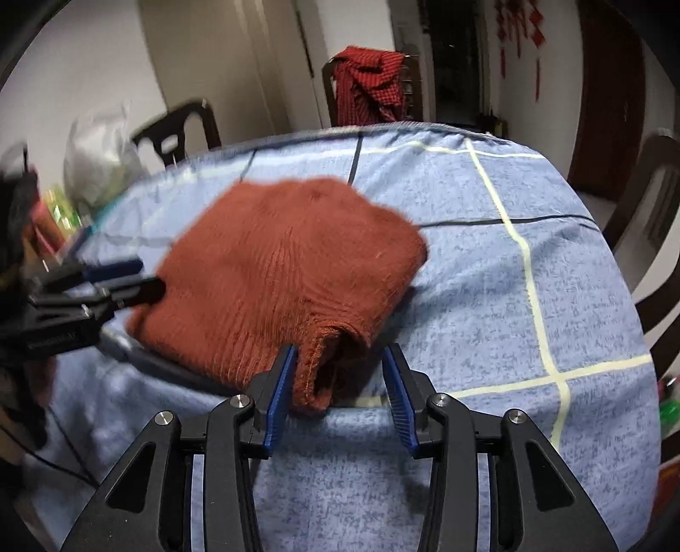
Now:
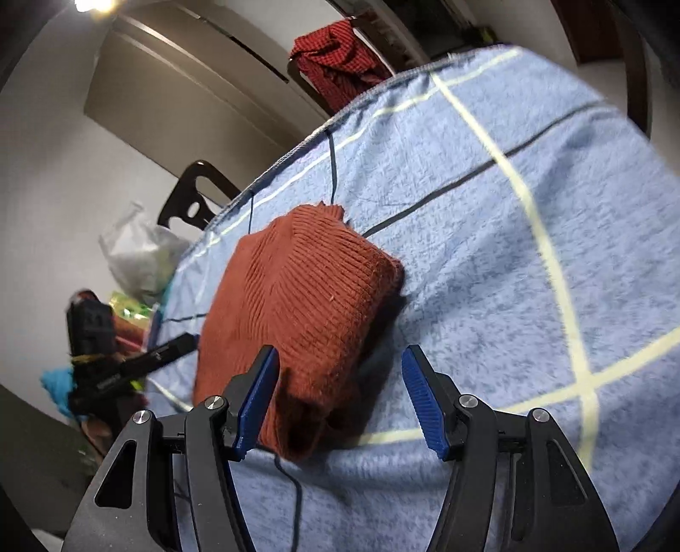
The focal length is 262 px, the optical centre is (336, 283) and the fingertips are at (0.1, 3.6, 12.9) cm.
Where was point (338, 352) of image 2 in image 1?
[385, 301]
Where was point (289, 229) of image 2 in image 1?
[312, 190]
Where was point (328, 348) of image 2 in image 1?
[376, 294]
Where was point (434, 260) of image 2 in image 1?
[444, 267]
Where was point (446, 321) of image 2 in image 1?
[453, 313]
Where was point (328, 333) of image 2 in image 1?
[378, 280]
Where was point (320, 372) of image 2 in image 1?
[369, 313]
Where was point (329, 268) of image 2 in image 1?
[370, 232]
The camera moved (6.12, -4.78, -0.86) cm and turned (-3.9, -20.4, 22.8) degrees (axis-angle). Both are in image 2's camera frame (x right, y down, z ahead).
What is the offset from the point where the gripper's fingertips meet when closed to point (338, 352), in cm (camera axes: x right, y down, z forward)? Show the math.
In image 1: (385, 301)
Lens distortion: small
Without the rotation = (385, 301) rotated by (3.9, 20.4, -22.8) degrees = (491, 241)
Disparity in x = 491 - 338 = 153 px
Pixels from centre = 491 - 336 = 155 px
Depth = (focal length * move right - pixels from centre * move ahead) / disparity = (262 * 6.12 - 155 * (-0.86)) / 153 = (1603.44 - (-133.3)) / 153 = 1736.74 / 153 = 11.4 cm
Right of the camera = (x - centre x) * depth / focal length = (338 - 336) * 11.4 / 262 = 0.1 cm
Down from the camera = (y - centre y) * depth / focal length = (352 - 283) * 11.4 / 262 = 3.0 cm
From the fingertips = (right, down, depth) - fingertips = (0.1, 3.0, 11.4) - (0.1, 3.6, 12.9) = (0.0, -0.6, -1.5) cm
Between the fingers? yes
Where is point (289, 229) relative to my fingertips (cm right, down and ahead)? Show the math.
In image 1: (312, 190)
Lens distortion: small
Without the rotation = (312, 190) rotated by (3.9, 20.4, -22.8) degrees = (365, 168)
Disparity in x = 365 - 289 = 76 px
Pixels from centre = 365 - 336 = 29 px
Depth = (focal length * move right - pixels from centre * move ahead) / disparity = (262 * 6.12 - 29 * (-0.86)) / 76 = (1603.44 - (-24.94)) / 76 = 1628.38 / 76 = 21.4 cm
Right of the camera ≈ -4.0 cm
Down from the camera ≈ -4.5 cm
From the fingertips = (right, down, depth) - fingertips = (-4.0, -4.5, 21.4) - (0.1, 3.6, 12.9) = (-4.1, -8.1, 8.5) cm
Between the fingers? no
